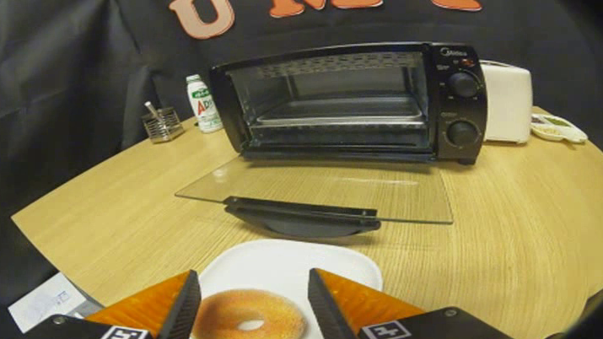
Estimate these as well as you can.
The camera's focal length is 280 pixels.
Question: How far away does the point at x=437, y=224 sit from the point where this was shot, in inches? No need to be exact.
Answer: 9in

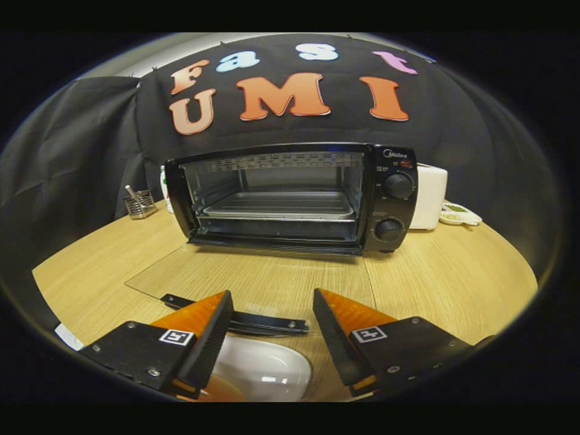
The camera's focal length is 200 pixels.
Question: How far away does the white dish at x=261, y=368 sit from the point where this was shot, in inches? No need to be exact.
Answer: 5in

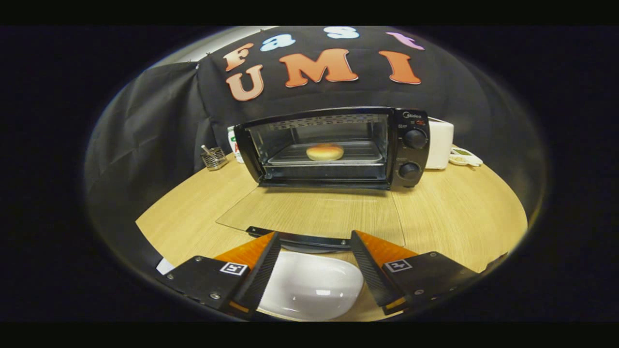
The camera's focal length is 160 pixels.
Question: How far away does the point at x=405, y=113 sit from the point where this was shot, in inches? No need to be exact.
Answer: 7in

